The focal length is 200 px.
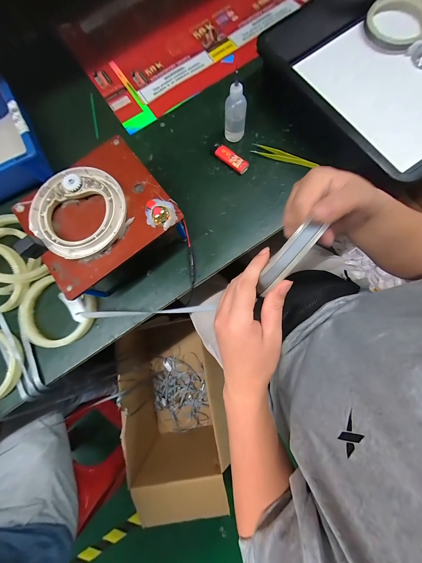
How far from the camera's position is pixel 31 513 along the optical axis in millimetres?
465

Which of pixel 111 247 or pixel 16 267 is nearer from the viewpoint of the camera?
pixel 111 247

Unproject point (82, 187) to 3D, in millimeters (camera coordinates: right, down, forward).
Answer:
(-184, -134, 282)

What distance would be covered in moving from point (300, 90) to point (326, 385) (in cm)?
45.3

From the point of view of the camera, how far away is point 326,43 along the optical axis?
1.340 ft

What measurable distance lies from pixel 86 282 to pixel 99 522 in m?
1.30

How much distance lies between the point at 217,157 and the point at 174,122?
0.12 metres

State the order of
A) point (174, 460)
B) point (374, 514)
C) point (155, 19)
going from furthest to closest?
point (174, 460) > point (155, 19) > point (374, 514)

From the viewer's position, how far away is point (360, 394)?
0.655ft

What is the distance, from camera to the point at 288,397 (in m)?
0.34

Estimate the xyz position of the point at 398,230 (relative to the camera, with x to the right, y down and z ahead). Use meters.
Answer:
(0.255, -0.069, 0.268)

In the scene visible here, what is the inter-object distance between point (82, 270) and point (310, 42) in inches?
27.11

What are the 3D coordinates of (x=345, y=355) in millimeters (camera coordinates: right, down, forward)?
(168, 93, 246)

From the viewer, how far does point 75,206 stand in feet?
0.96

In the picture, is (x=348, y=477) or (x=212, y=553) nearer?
(x=348, y=477)

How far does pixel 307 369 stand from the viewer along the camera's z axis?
0.944 ft

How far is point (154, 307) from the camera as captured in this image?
35.5 cm

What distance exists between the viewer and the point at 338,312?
0.35 meters

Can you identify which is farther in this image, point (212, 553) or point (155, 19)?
point (212, 553)

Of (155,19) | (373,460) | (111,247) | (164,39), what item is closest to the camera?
(373,460)

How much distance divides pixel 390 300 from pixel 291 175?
275 mm

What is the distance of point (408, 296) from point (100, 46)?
89.2 cm

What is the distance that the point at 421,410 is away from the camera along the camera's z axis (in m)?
0.15
